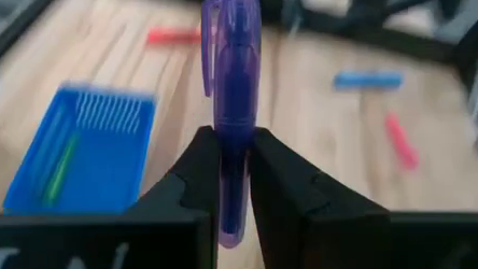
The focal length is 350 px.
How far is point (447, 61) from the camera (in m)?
0.638
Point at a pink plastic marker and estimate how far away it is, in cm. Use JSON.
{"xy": [408, 156], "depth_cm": 47.6}
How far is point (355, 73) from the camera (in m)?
0.564
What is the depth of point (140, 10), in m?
0.613
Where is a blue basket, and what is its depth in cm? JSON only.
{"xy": [97, 121], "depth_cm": 42.9}
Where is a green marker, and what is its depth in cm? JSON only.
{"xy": [56, 181], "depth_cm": 37.0}
